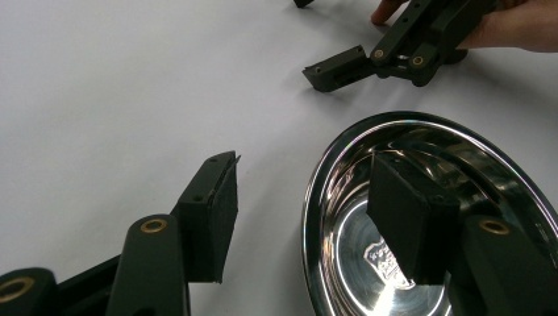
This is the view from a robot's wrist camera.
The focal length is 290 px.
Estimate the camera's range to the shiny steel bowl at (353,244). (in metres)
Somewhere near 0.145 metres.
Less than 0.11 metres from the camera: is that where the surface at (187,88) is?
no
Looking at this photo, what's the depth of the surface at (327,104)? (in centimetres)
The camera is 19.8 centimetres from the surface at (327,104).
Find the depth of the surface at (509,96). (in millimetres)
The depth is 246 millimetres.
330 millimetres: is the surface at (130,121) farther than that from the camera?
no
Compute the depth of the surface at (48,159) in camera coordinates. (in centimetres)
Its depth is about 14.2 centimetres.
